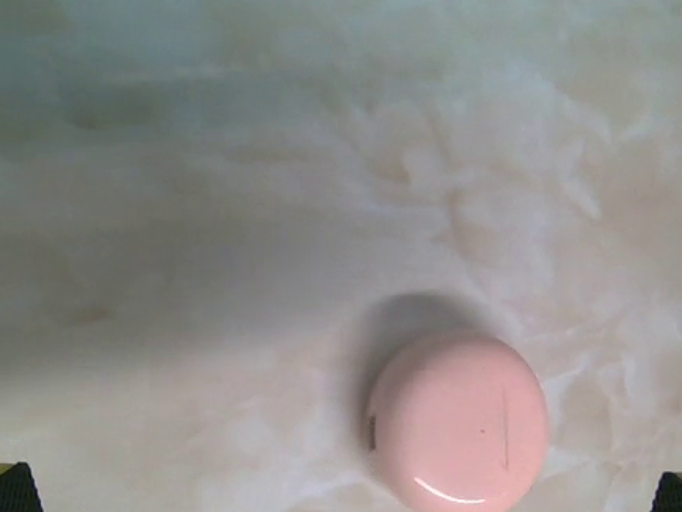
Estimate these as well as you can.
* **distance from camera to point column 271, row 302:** 15.6 cm.
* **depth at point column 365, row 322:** 16.5 cm.
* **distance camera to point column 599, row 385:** 19.3 cm.
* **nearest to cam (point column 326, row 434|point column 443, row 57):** Point column 326, row 434.
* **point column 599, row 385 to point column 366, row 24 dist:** 13.1 cm.
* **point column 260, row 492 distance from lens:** 15.0 cm.
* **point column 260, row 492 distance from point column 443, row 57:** 13.1 cm.
